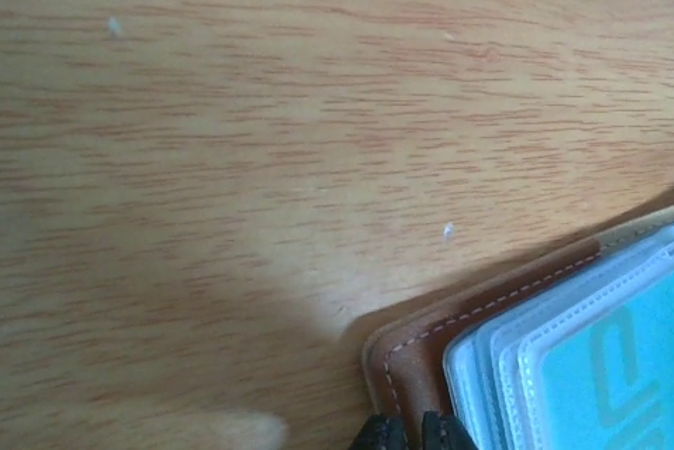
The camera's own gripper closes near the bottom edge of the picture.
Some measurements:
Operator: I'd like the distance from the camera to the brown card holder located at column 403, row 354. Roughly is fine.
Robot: 0.09m
